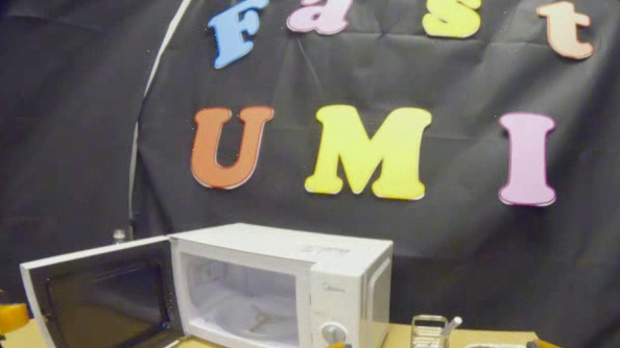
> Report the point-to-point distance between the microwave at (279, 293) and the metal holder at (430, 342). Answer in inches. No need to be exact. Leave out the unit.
16
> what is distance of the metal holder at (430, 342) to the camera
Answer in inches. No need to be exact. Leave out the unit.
23
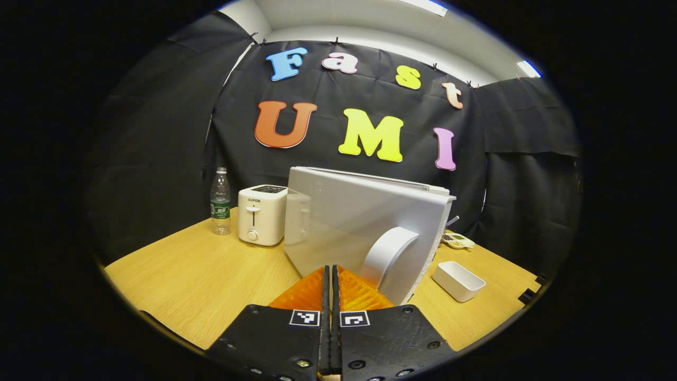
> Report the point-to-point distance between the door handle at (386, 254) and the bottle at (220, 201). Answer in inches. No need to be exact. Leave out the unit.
17
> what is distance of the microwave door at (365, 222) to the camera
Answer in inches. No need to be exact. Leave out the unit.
6
